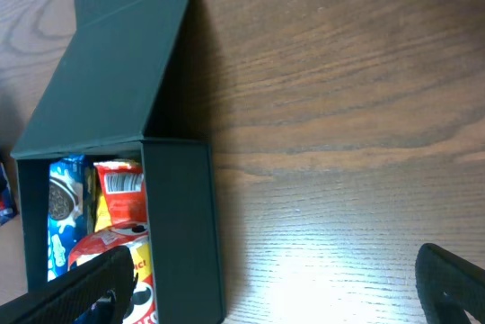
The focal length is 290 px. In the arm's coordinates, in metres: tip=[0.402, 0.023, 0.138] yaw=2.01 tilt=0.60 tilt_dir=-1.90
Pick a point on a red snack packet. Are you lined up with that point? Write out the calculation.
Red snack packet: pixel (120, 172)
Spot straight below the gripper: (354, 201)
Offset right in the picture ≈ -0.216 m
Offset up in the picture ≈ 0.018 m
Picture right, in the arm's axes = (cos(yaw), sin(yaw)) = (cos(2.01), sin(2.01)) = (-0.425, 0.905)
Picture up, in the arm's axes = (-sin(yaw), cos(yaw)) = (-0.905, -0.425)
Move = offset right · picture right + offset up · picture up = -0.216 · (-0.425, 0.905) + 0.018 · (-0.905, -0.425) = (0.076, -0.203) m
Goal = tip + move = (0.402, 0.023) + (0.076, -0.203) = (0.478, -0.180) m
Length of the move = √(0.076² + (-0.203)²) = 0.217 m
Lined up (within 0.02 m)? 0.217 ≥ 0.02, so no
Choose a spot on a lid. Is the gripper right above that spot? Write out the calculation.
Lid: pixel (92, 112)
Spot straight below the gripper: (354, 201)
Offset right in the picture ≈ -0.225 m
Offset up in the picture ≈ 0.074 m
Picture right, in the arm's axes = (cos(yaw), sin(yaw)) = (cos(2.01), sin(2.01)) = (-0.425, 0.905)
Picture up, in the arm's axes = (-sin(yaw), cos(yaw)) = (-0.905, -0.425)
Move = offset right · picture right + offset up · picture up = -0.225 · (-0.425, 0.905) + 0.074 · (-0.905, -0.425) = (0.029, -0.235) m
Goal = tip + move = (0.402, 0.023) + (0.029, -0.235) = (0.431, -0.212) m
Length of the move = √(0.029² + (-0.235)²) = 0.237 m
Lined up (within 0.02 m)? 0.237 ≥ 0.02, so no
